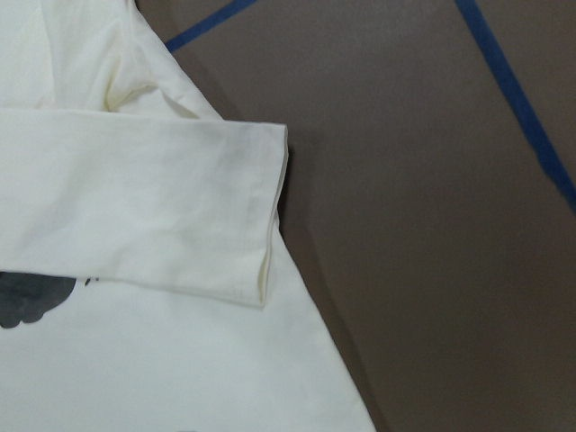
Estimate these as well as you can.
[INFO] depth at the point at 203,37: 303 mm
[INFO] estimated 3D distance, the point at 409,46 to the point at 289,257: 151 mm
[INFO] measured depth of the point at 79,261: 317 mm
[INFO] dist the point at 79,261 to the point at 203,37: 192 mm
[INFO] range the point at 426,157 to the point at 247,312: 148 mm
